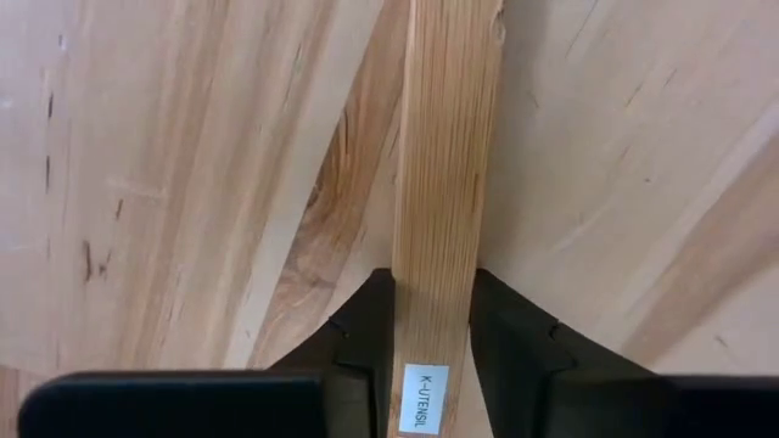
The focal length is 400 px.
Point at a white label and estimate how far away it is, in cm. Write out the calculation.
Position in the image: (422, 398)
Edges: (402, 397), (445, 401)
Size in pixels = √((445 - 402)² + (401 - 397)²) = 43 px
Real size ≈ 1.0 cm
Depth = focal length × real size / size in pixels = 400 × 1.0 / 43 = 9.3 cm
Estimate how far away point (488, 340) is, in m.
0.078
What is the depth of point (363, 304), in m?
0.079
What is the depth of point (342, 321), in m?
0.072
